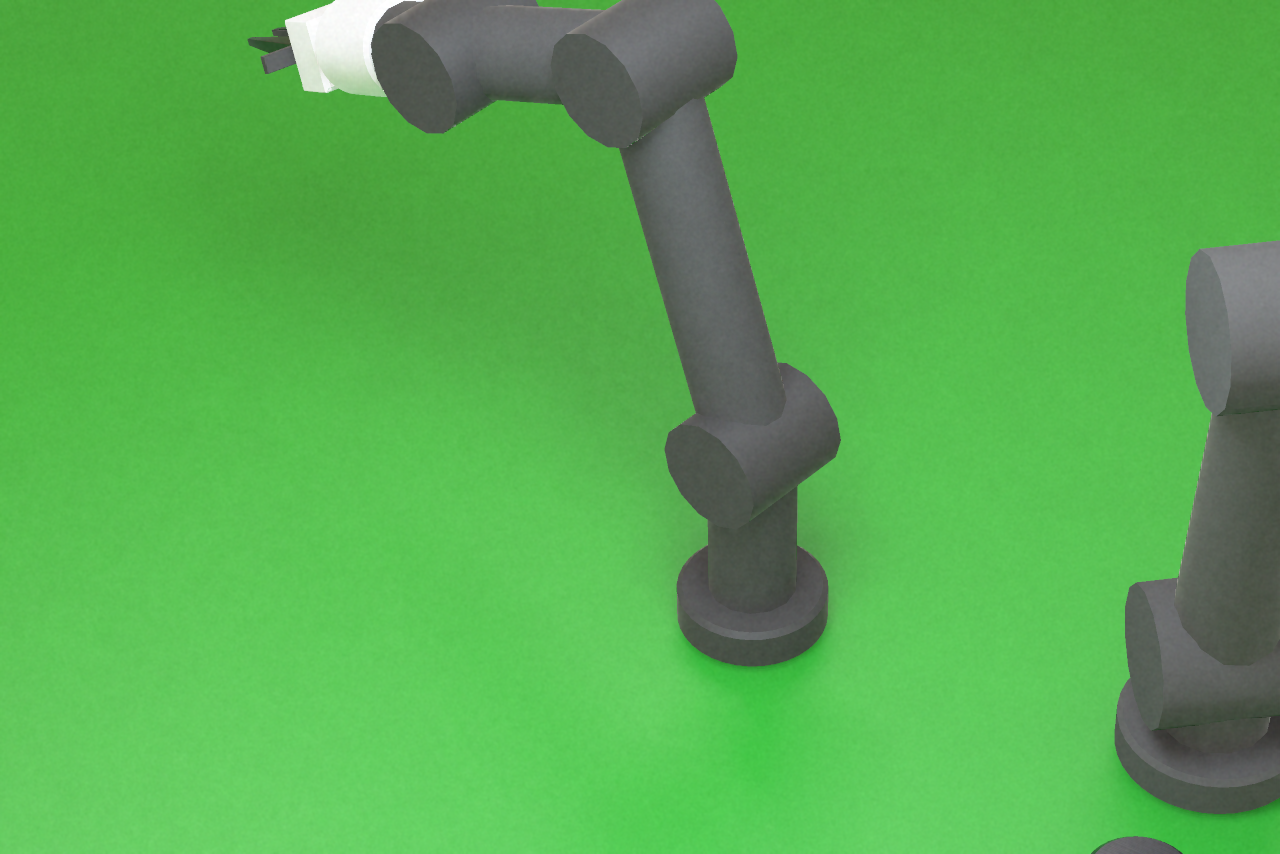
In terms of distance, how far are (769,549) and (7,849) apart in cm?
57.6

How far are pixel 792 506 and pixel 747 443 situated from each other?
90 mm

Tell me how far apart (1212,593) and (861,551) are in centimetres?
38.9

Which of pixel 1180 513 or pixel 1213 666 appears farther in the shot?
pixel 1180 513

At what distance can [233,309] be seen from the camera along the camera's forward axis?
284.7 centimetres

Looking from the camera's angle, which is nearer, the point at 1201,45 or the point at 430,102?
the point at 430,102

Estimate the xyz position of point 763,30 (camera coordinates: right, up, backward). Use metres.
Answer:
(0.112, 0.359, -3.133)

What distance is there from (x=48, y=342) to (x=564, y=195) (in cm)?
45.7

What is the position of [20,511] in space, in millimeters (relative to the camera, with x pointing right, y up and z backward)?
(-478, -65, -2667)

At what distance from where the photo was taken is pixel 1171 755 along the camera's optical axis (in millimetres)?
2403

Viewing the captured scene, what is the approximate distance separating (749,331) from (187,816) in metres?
0.521

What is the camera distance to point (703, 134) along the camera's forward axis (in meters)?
2.321

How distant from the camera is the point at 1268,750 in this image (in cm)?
240.5

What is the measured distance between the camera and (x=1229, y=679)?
2342 mm

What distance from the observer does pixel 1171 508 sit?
2.644 metres

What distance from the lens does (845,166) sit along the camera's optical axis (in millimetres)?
2977

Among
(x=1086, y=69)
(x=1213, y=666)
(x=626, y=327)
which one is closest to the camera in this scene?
(x=1213, y=666)

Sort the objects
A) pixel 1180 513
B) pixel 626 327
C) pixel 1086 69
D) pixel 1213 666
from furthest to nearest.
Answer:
pixel 1086 69 → pixel 626 327 → pixel 1180 513 → pixel 1213 666

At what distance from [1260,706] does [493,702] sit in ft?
1.799

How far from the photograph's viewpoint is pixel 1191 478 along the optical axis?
2669 mm

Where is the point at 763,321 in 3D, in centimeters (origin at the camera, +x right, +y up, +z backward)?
(8.6, 7.3, -239.8)

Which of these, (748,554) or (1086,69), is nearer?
(748,554)

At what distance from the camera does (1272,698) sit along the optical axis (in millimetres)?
2355
